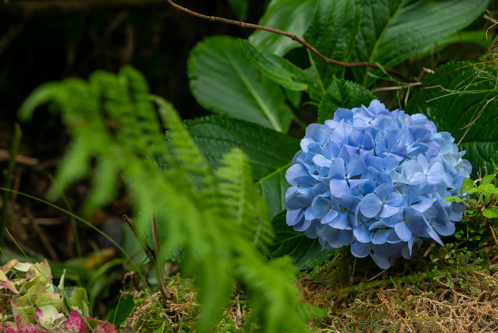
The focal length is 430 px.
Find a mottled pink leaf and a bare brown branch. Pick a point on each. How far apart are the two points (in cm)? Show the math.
Mottled pink leaf: at (47, 316), depth ≈ 37.1 cm
Bare brown branch: at (141, 239), depth ≈ 35.1 cm
Offset across the image ≈ 10.9 cm
Depth offset = 37.1 − 35.1 = 2.0 cm
Total distance = √(offset across the image² + depth offset²) = √(10.9² + 2.0²) = 11.1 cm
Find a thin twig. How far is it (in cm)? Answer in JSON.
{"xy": [158, 258], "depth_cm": 36.8}
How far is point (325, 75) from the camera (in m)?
0.55
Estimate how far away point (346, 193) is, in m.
0.37
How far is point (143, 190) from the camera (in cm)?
23.7
